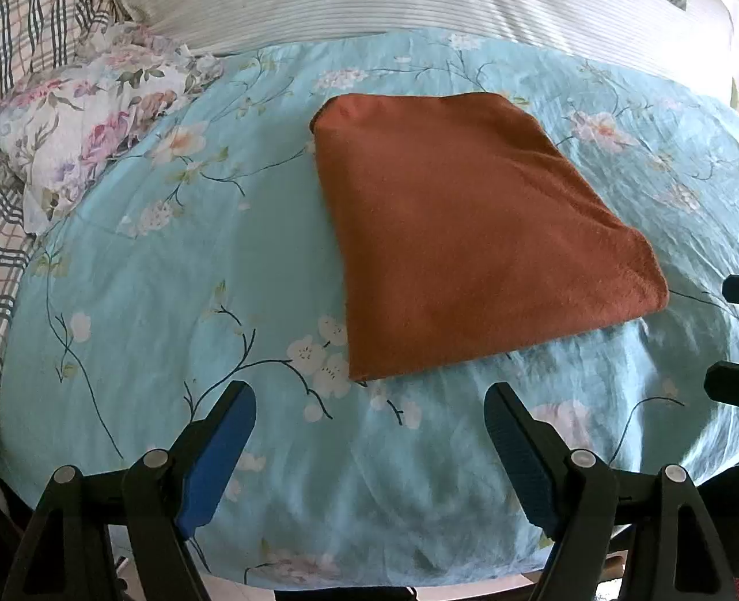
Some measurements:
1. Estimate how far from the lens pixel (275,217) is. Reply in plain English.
From the lens, pixel (275,217) is about 282 mm away.
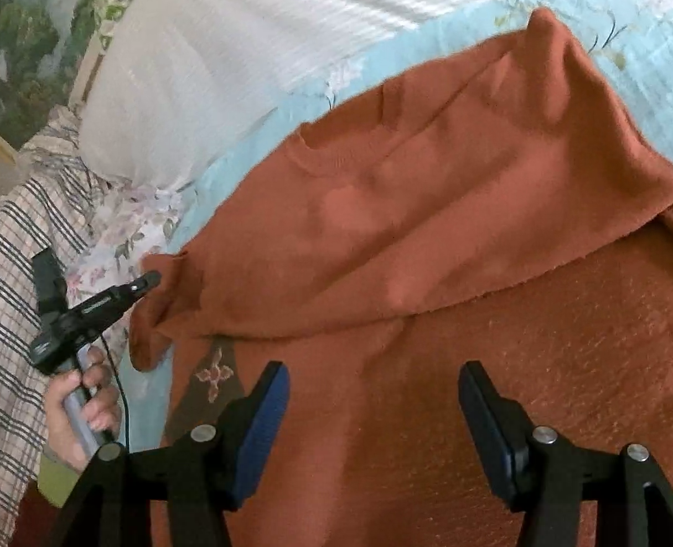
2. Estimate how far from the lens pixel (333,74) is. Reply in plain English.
From the lens, pixel (333,74) is about 421 mm away.
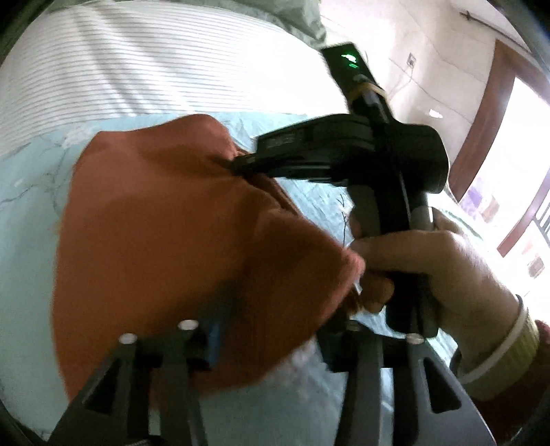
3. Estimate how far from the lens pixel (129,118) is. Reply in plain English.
From the lens, pixel (129,118) is about 281 mm away.
